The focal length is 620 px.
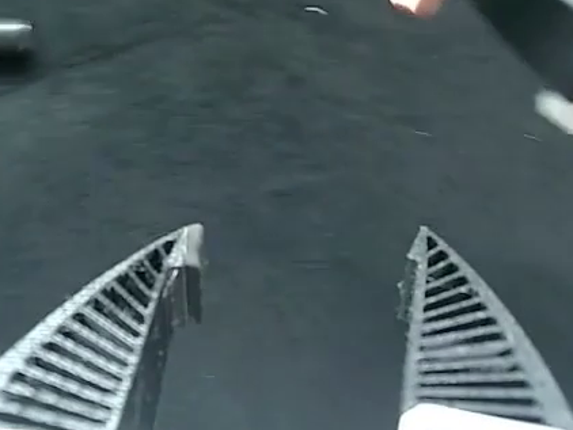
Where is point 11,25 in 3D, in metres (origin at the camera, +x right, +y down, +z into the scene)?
(-0.127, -0.087, 0.273)

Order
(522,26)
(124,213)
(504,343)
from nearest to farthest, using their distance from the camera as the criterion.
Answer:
(504,343) → (522,26) → (124,213)

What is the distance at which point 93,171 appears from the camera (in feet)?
0.878

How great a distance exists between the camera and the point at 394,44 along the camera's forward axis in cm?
30.9

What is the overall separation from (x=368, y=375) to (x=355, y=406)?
0.044 ft

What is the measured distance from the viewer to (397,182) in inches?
11.33

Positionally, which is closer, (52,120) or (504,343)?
(504,343)

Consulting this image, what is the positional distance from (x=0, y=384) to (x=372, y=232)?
0.688 feet

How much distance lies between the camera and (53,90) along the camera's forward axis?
27.6 cm

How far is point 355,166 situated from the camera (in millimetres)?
287

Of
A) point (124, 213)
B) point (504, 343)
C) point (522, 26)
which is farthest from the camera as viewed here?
point (124, 213)

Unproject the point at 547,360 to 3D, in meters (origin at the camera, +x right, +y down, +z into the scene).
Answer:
(0.110, 0.061, 0.275)

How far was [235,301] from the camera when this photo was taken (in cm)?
26.1

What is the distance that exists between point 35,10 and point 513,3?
0.235 metres

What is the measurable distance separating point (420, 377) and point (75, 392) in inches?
1.93

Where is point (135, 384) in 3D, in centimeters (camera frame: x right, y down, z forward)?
(-2.2, 2.5, 9.2)

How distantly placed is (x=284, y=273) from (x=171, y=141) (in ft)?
0.256

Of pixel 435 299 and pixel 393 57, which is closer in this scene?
pixel 435 299

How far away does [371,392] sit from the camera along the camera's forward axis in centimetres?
26.0

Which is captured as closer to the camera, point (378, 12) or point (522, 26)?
point (522, 26)

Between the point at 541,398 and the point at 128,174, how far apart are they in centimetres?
21.3

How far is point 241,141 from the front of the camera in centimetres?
28.2

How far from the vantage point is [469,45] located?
12.39 inches
